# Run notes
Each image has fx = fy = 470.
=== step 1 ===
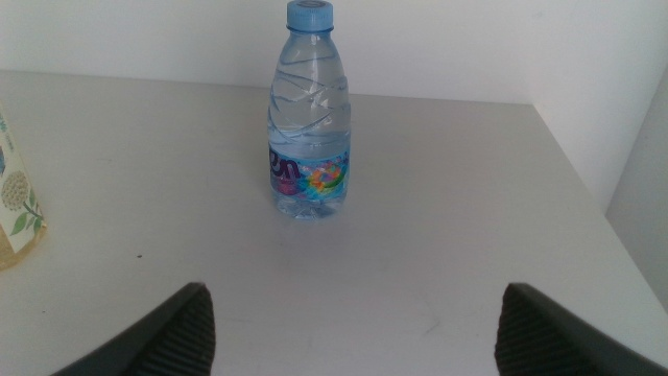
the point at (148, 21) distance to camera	59.3 centimeters
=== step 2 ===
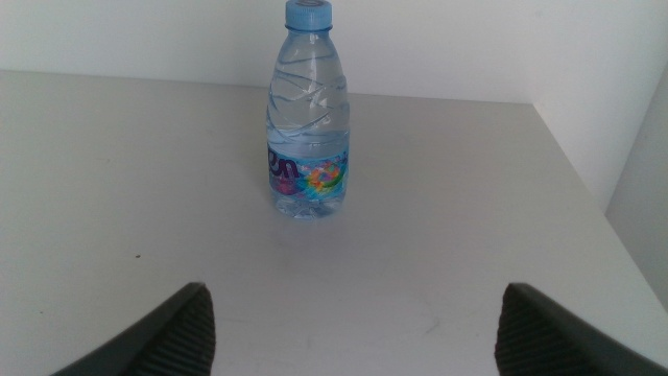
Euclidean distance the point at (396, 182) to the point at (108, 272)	25.8 centimeters
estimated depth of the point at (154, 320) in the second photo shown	9.4 centimeters
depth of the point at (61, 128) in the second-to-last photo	52.1 centimeters
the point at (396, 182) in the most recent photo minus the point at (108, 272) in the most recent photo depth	12.1 centimeters
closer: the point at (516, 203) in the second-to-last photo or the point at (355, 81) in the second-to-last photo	the point at (516, 203) in the second-to-last photo
